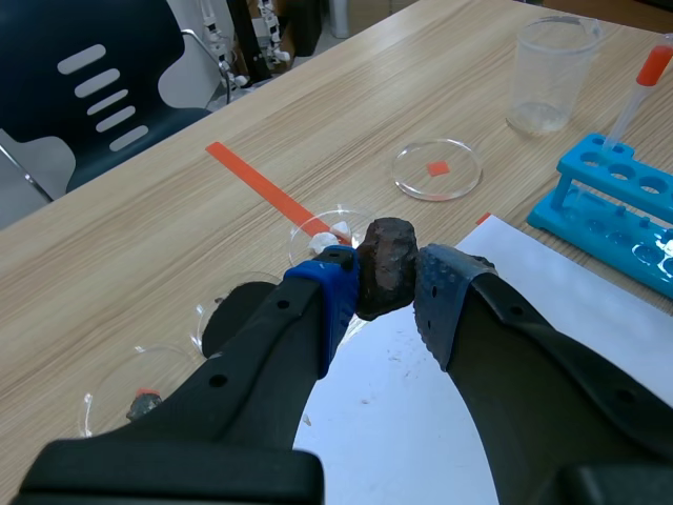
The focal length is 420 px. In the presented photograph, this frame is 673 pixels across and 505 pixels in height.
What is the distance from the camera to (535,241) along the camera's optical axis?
1.178 ft

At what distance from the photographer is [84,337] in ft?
1.168

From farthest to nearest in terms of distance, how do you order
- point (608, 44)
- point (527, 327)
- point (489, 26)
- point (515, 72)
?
point (489, 26) → point (608, 44) → point (515, 72) → point (527, 327)

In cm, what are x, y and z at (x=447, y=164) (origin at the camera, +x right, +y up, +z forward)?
(11.2, 10.0, 43.1)

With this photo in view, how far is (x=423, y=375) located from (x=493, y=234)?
14.9 cm

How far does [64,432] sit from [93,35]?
847mm

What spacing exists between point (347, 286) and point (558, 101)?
1.309 feet

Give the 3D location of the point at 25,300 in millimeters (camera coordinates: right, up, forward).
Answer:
(-299, -38, 389)

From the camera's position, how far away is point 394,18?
65.3 centimetres

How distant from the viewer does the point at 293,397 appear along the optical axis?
0.341ft

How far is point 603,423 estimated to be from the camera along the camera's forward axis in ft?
0.224

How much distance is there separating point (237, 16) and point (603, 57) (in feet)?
4.710

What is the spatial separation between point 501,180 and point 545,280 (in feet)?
0.399

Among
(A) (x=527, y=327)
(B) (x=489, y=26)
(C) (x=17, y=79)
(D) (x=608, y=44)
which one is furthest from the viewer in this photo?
(C) (x=17, y=79)

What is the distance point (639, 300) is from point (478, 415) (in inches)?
11.04

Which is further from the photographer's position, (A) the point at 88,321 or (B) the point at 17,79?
(B) the point at 17,79

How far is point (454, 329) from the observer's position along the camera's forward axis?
11.6 centimetres

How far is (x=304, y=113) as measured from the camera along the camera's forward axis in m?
0.520

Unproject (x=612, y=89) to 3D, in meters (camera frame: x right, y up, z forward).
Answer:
(0.317, 0.198, 0.476)

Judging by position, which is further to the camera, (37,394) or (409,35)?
(409,35)

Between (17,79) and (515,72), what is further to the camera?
(17,79)

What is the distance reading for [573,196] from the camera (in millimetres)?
366

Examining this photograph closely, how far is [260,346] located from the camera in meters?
0.087
